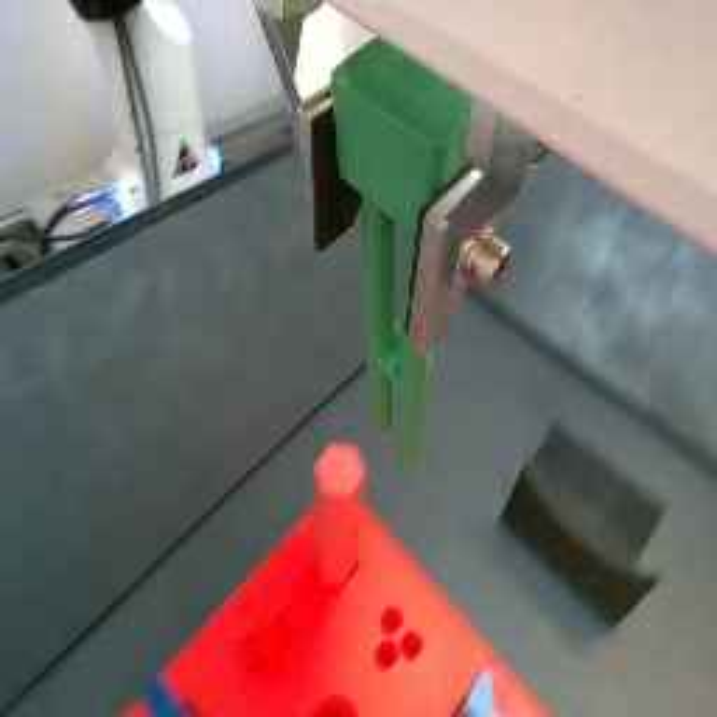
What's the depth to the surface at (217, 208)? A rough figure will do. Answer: 448 millimetres.
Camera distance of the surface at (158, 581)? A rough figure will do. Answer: 395 millimetres.
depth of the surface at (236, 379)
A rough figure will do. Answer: 452 millimetres.
